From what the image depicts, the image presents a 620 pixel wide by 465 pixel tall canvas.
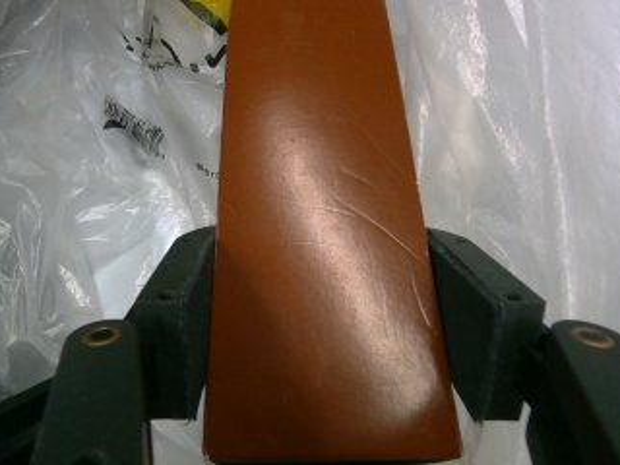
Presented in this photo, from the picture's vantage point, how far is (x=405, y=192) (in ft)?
0.342

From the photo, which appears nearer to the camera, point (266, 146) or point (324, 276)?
point (324, 276)

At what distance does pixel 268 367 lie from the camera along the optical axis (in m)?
0.081

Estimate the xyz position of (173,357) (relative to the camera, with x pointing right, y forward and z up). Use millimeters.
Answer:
(-24, 71, -22)

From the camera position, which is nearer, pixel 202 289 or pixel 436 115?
pixel 202 289

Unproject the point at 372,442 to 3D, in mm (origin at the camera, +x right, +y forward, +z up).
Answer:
(11, 77, -38)

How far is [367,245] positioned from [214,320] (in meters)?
0.037

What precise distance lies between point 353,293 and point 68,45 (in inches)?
7.16

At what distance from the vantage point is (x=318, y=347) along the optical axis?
8.4cm

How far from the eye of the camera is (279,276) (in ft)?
0.296

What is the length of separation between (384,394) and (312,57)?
109mm

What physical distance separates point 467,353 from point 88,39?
20.2 cm

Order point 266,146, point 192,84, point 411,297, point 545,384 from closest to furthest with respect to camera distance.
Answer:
1. point 545,384
2. point 411,297
3. point 266,146
4. point 192,84

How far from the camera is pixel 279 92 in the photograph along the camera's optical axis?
12.9cm

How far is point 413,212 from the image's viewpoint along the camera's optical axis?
10.0 cm

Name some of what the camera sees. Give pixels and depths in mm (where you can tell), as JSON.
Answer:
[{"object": "bag", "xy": [20, 194]}, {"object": "box", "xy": [314, 194], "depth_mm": 102}]

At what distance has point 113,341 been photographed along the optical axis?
6.3cm

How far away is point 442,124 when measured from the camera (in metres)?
0.180
